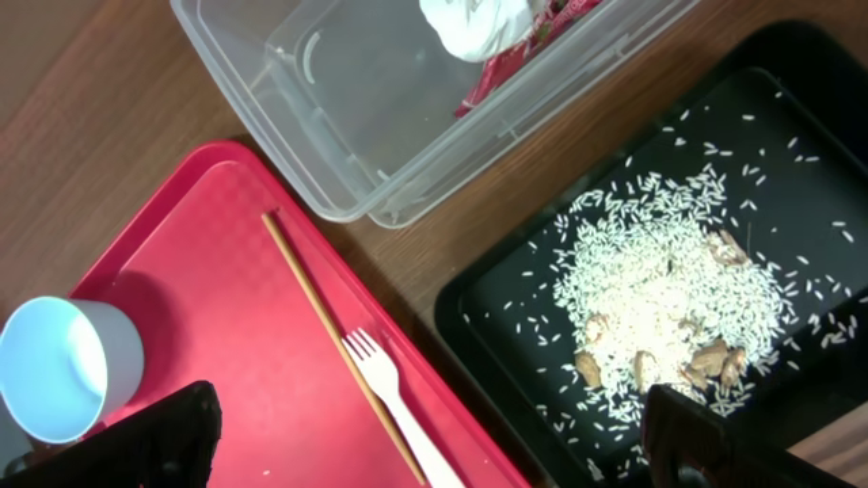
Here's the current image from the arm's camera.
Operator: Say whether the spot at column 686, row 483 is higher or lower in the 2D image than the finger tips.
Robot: lower
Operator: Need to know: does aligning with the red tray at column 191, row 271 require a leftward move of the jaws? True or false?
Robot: true
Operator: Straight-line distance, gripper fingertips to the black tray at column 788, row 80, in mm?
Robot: 308 mm
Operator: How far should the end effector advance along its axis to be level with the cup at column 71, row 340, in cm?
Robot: 24.7 cm
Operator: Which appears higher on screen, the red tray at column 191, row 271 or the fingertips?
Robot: the red tray at column 191, row 271
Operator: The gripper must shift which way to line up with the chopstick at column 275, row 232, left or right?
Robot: left
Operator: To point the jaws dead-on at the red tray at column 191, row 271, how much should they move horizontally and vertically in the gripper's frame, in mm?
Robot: left by 210 mm / down by 111 mm
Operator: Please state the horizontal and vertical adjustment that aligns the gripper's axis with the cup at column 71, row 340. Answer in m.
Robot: left by 0.326 m / down by 0.173 m
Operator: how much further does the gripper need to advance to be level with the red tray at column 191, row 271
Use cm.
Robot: 26.4 cm
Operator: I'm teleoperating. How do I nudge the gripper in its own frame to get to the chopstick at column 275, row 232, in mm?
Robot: left by 126 mm / down by 68 mm / forward by 253 mm
